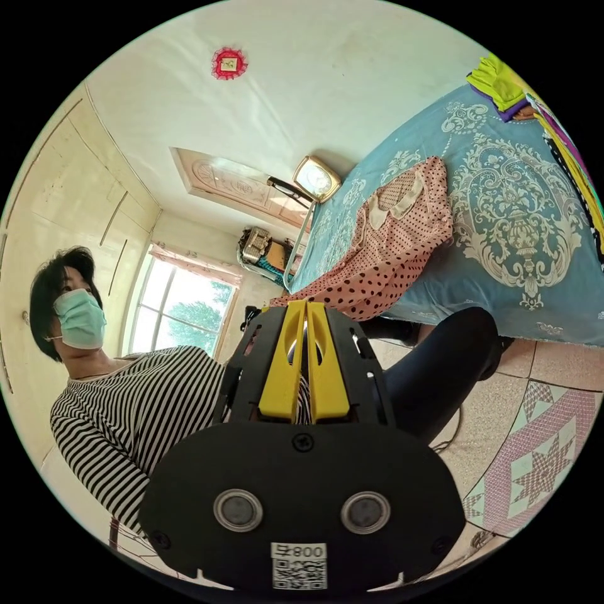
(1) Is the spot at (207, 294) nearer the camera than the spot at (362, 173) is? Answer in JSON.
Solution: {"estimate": false}
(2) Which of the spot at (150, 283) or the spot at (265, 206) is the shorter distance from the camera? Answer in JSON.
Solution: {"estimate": "spot at (265, 206)"}
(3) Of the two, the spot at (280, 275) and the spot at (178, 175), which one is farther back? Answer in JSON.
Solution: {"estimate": "spot at (280, 275)"}
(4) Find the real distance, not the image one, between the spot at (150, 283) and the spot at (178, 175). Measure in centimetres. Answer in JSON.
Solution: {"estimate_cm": 311}
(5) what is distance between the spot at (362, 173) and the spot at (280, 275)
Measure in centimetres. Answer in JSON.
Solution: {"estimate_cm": 281}
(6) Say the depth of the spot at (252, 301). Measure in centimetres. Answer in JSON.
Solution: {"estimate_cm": 432}
